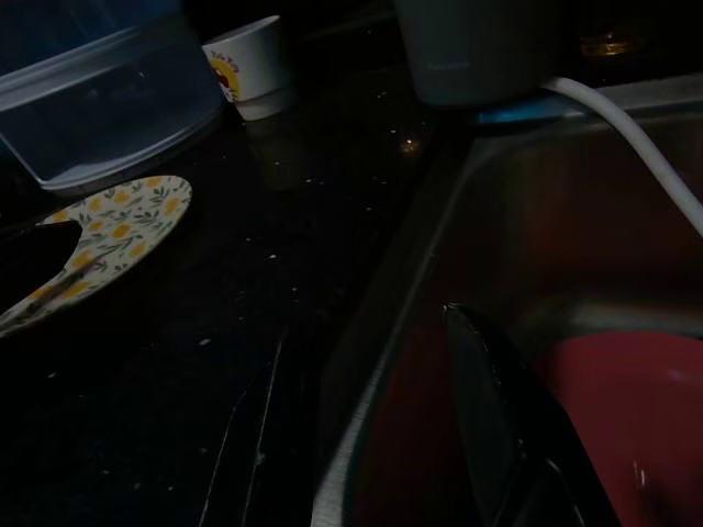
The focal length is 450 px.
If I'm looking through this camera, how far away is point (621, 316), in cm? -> 37.5 centimeters.
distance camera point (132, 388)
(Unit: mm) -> 195 millimeters.
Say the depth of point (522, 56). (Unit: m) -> 0.306 meters.
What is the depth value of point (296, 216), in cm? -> 27.9 centimeters.
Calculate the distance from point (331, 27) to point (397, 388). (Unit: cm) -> 42.0 centimeters.
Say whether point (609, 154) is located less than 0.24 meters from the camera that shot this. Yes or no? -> No.
